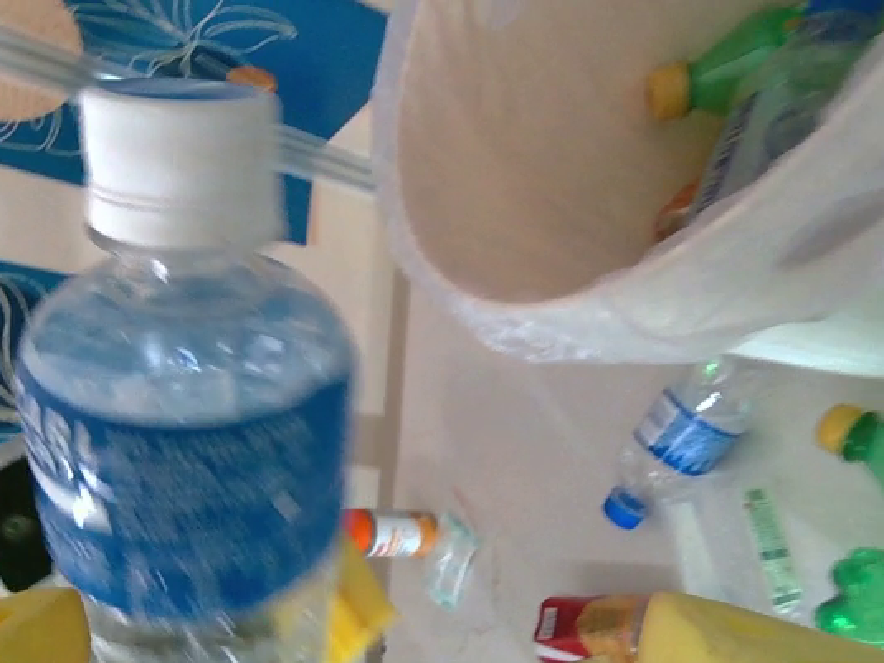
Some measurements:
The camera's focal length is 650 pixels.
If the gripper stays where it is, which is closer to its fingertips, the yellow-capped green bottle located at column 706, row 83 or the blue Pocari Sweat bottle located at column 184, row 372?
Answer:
the blue Pocari Sweat bottle
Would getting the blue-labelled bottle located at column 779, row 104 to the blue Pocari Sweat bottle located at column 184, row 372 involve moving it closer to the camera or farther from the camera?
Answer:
closer
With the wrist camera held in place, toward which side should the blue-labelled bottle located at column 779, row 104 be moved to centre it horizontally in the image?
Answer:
left
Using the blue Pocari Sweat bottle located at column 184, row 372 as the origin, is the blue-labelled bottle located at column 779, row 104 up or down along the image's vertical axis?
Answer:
up
